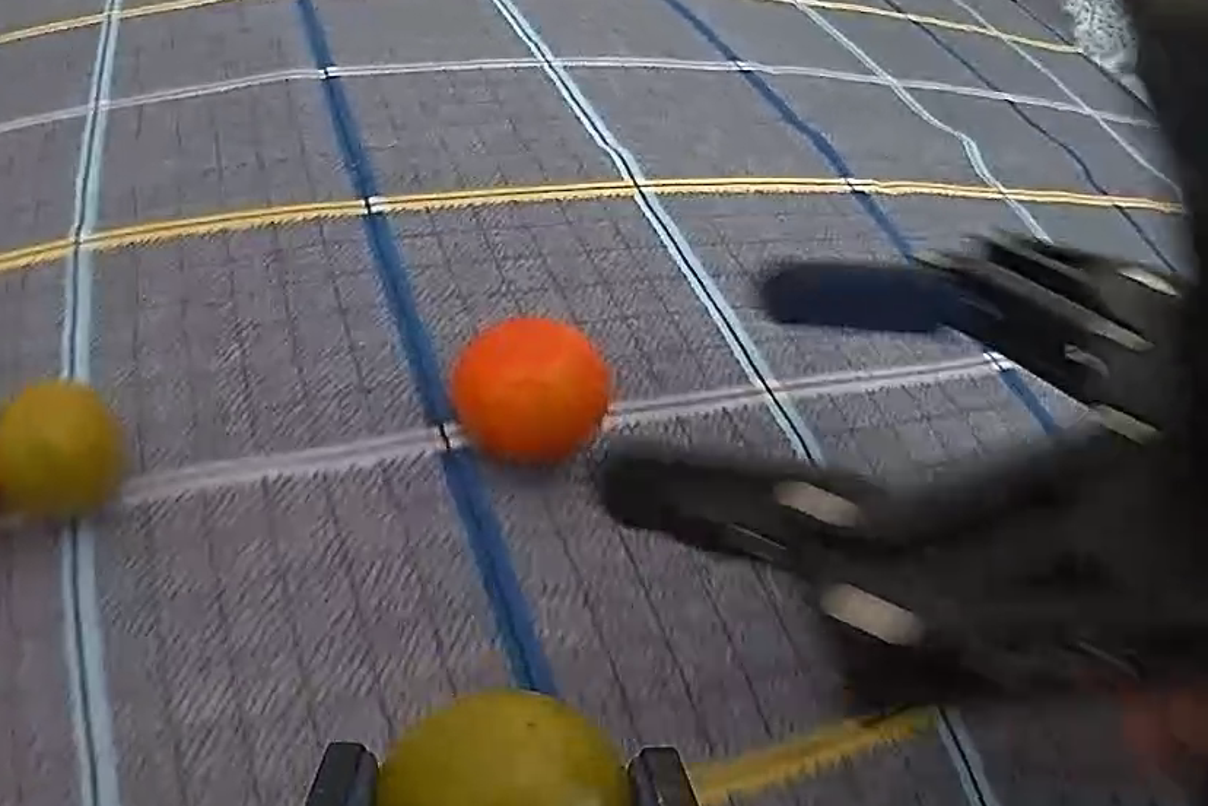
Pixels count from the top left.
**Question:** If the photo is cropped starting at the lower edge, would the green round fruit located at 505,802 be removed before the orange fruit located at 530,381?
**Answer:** Yes.

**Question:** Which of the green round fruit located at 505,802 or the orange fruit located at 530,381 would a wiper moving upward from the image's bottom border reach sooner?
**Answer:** The green round fruit.

